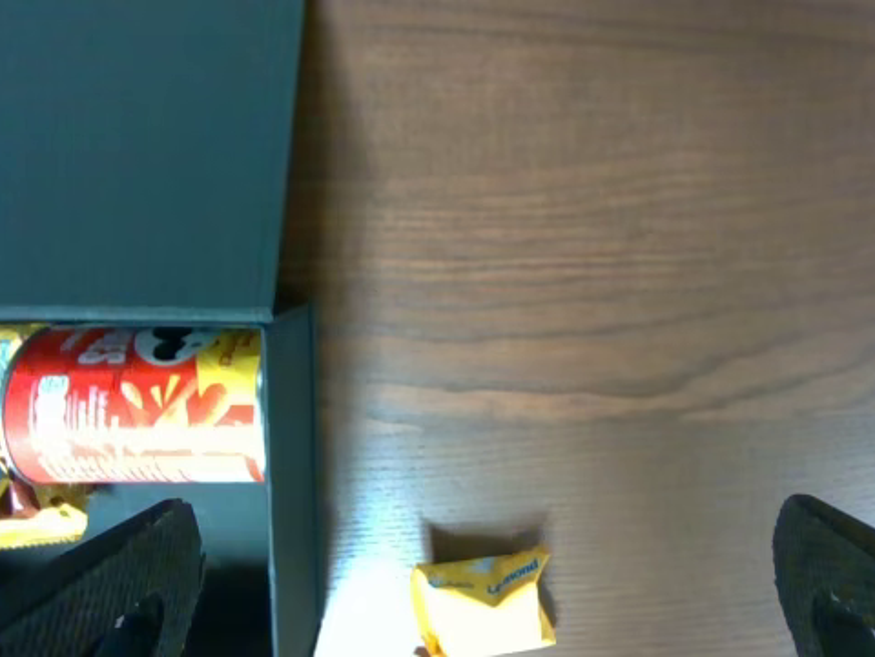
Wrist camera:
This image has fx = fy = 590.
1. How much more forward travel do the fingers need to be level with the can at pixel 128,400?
12.3 centimetres
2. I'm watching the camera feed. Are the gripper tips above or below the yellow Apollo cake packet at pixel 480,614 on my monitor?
above
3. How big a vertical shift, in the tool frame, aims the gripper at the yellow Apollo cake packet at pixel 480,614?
down by 18.2 centimetres
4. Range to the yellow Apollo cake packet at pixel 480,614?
29.5 centimetres
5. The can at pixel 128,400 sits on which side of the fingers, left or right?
left
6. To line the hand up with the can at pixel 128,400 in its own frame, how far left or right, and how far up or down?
left by 13.6 centimetres; down by 5.0 centimetres
